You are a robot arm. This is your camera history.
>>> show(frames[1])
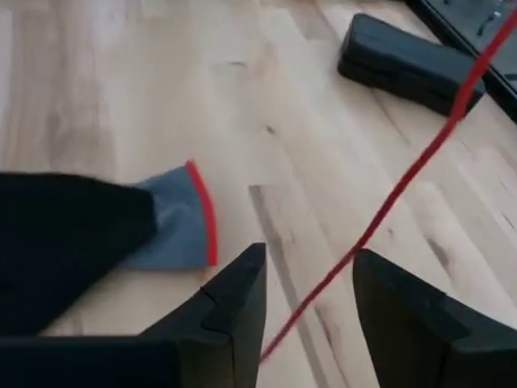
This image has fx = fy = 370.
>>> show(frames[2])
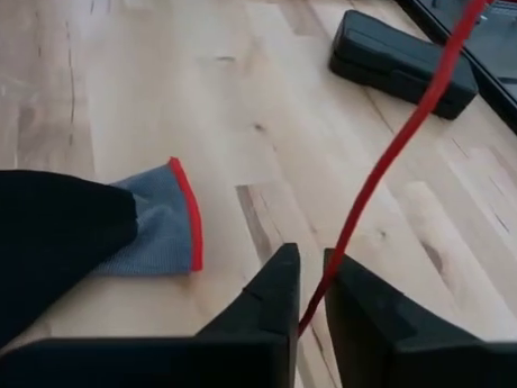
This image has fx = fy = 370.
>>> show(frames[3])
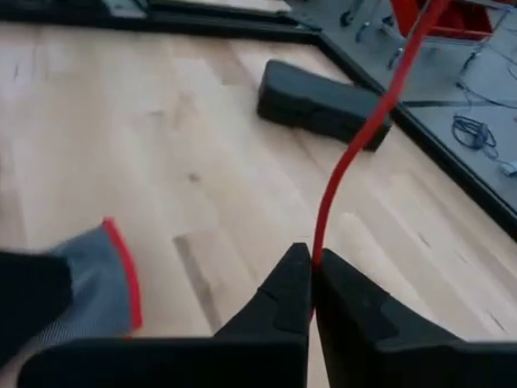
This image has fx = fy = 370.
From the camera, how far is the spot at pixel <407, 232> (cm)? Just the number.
35.4

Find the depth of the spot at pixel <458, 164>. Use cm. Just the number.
44.1

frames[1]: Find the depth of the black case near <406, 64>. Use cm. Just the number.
37.3

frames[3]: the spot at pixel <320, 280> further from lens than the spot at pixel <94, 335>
No

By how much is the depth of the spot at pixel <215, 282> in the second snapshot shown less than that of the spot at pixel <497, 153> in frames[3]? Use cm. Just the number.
209.8

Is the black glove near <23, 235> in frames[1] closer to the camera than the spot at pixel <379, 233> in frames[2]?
Yes

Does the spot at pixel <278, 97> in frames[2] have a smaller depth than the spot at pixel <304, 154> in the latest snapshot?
Yes

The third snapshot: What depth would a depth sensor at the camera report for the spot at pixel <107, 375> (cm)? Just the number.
3.6

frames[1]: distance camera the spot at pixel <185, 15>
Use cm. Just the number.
40.3

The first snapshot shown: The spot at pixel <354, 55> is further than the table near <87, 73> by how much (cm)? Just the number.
6.2

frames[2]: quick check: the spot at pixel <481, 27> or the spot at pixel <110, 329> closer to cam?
spot at pixel <110, 329>

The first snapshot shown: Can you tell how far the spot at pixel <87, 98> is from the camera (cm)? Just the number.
29.9

